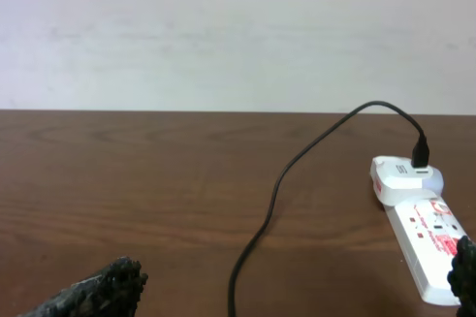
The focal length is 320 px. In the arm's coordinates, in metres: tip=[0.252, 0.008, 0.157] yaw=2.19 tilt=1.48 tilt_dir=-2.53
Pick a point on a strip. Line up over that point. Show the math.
Strip: pixel (419, 228)
Going straight down, the gripper lands: below the picture
Gap right in the picture ≈ 0.136 m
Gap up in the picture ≈ 0.176 m
Picture right, in the arm's axes = (cos(yaw), sin(yaw)) = (cos(2.19), sin(2.19)) = (-0.580, 0.814)
Picture up, in the arm's axes = (-sin(yaw), cos(yaw)) = (-0.814, -0.580)
Move = gap right * picture right + gap up * picture up = 0.136 * (-0.580, 0.814) + 0.176 * (-0.814, -0.580) = (-0.222, 0.009) m
New position = tip + move = (0.252, 0.008) + (-0.222, 0.009) = (0.030, 0.017) m
Distance to move = sqrt((-0.222)^2 + 0.009^2) = 0.222 m
Lined up before the move (within 0.02 m)? 0.222 >= 0.02, so no
